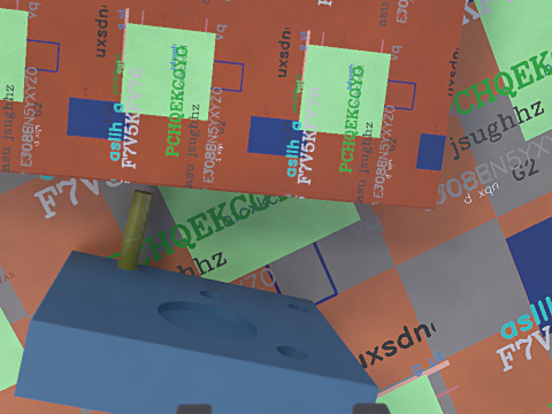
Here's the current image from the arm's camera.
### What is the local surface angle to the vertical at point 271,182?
Roughly 90 degrees.

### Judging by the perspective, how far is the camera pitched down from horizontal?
Roughly 77 degrees.

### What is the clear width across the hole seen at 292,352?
Roughly 11 mm.

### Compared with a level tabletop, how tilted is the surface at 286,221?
Roughly 0 degrees.

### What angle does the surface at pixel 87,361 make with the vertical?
Roughly 90 degrees.

